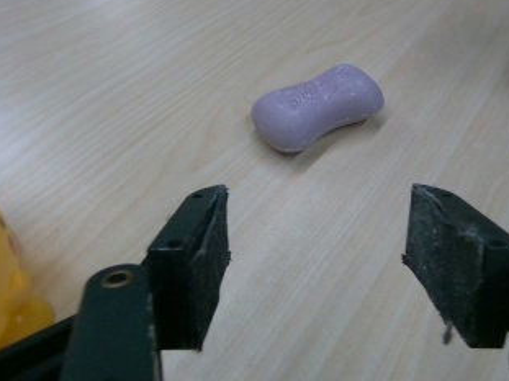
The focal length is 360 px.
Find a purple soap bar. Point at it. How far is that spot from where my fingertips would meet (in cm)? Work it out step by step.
Where the fingertips would meet: pixel (320, 208), depth: about 11.4 cm
Purple soap bar: pixel (308, 108), depth: about 22.9 cm
Ahead = object depth - fingertip depth = 22.9 - 11.4 = 11.5 cm
Right of the fingertips: about 0.2 cm
Down from the fingertips: about -5.7 cm
Straight-line distance = sqrt(ahead^2 + right^2 + down^2) = sqrt(11.5^2 + 0.2^2 + (-5.7)^2) = 12.8 cm
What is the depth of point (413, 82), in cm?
30.0
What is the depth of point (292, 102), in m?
0.230
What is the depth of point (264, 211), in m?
0.216
